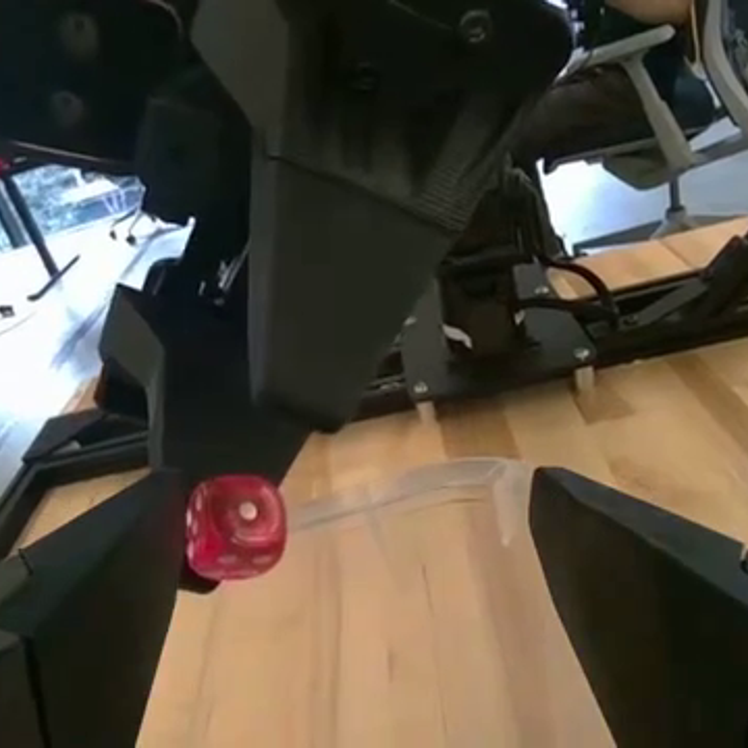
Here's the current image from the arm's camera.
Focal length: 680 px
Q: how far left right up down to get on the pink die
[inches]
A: About 0.9in left and 0.1in down.
